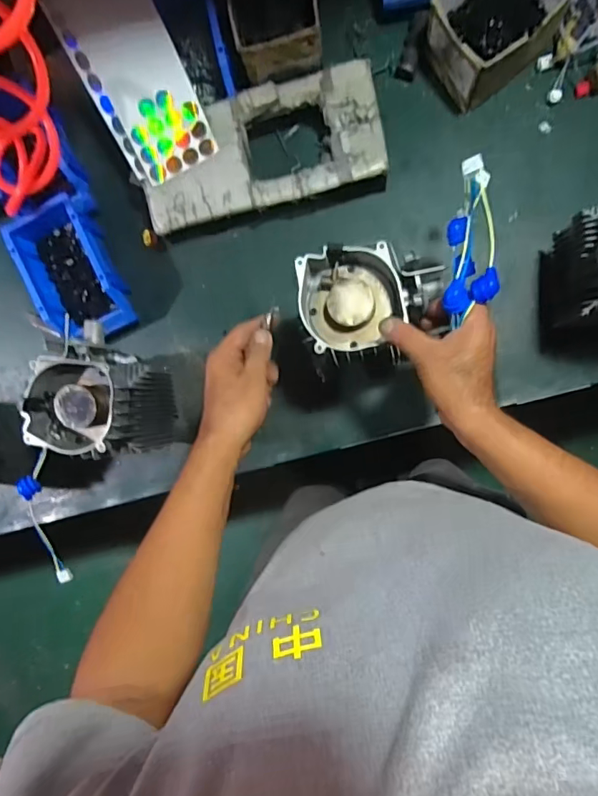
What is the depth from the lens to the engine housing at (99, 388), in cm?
66.1
